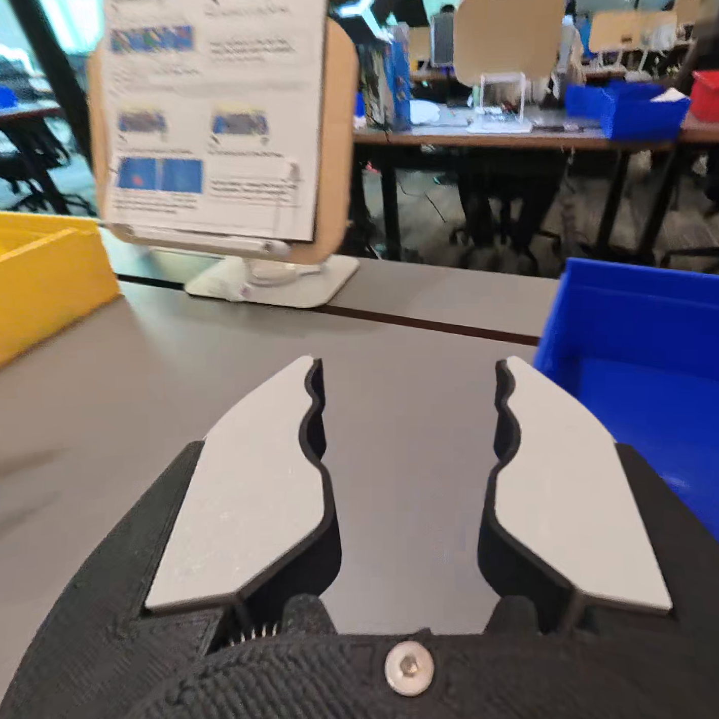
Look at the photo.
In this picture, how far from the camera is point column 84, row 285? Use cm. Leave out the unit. 59.7
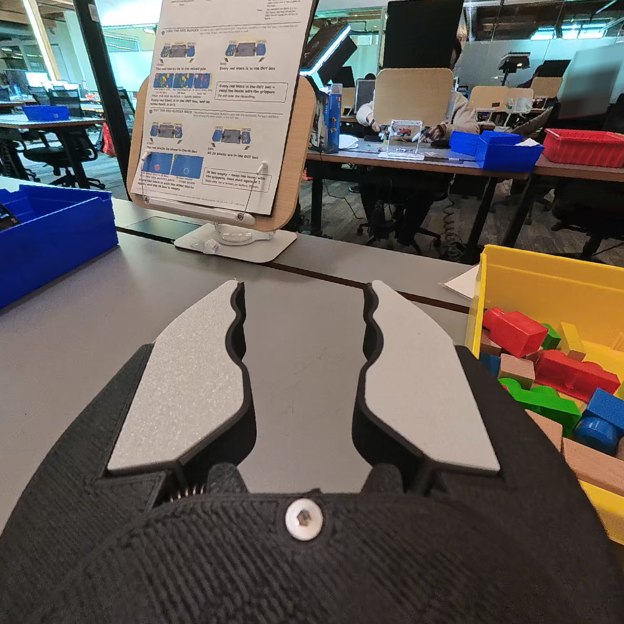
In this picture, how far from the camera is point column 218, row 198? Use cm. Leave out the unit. 50.4
